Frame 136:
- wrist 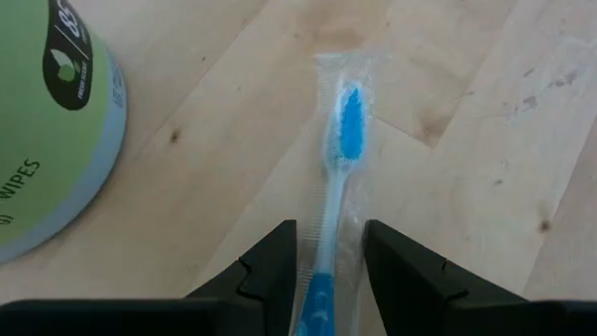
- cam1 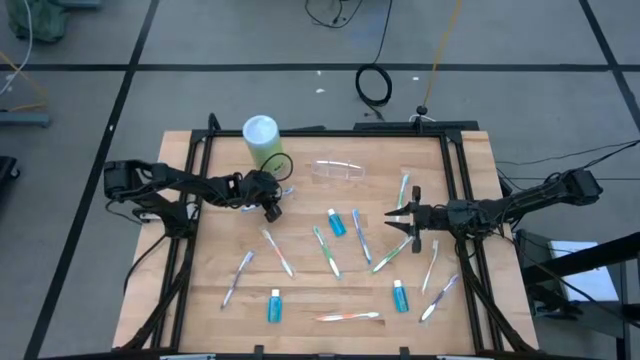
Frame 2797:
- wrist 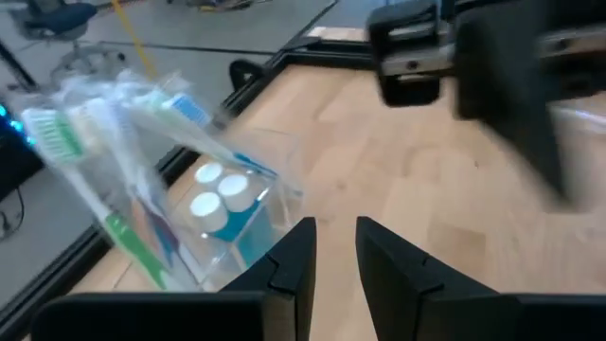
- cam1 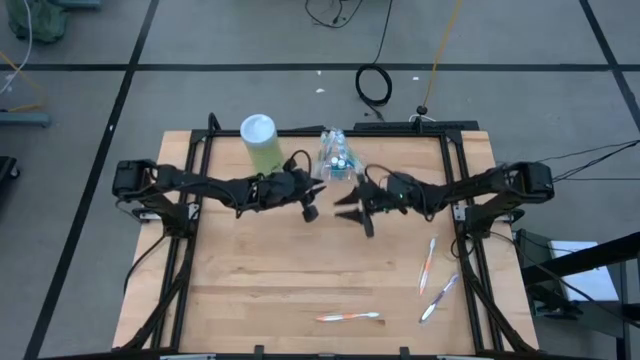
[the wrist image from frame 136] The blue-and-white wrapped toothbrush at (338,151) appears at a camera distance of 4.6 in.
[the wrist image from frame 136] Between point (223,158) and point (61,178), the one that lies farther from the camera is point (223,158).
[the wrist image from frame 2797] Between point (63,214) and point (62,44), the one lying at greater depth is point (62,44).
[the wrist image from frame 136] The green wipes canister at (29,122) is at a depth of 3.2 in.
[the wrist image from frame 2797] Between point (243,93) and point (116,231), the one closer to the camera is point (116,231).
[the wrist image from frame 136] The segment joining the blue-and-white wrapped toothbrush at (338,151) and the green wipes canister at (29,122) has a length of 3.6 in.
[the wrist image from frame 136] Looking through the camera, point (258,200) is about 4.4 in away.
